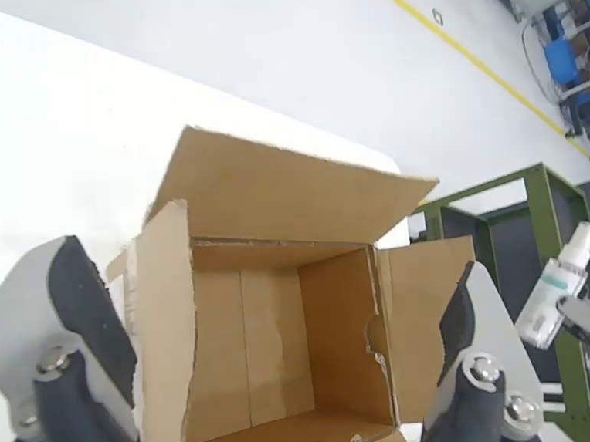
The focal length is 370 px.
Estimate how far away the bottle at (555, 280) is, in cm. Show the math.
Physical span: about 4.2 cm
Edges: (542, 273), (578, 293)
Span in the image = sqrt((578 - 542)^2 + (293 - 273)^2) = 41 px
Distance = focal length * physical span / span in the image = 370 * 4.2 / 41 = 37.9 cm
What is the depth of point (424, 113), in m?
2.26
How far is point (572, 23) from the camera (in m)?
4.05
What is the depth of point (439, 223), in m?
1.21
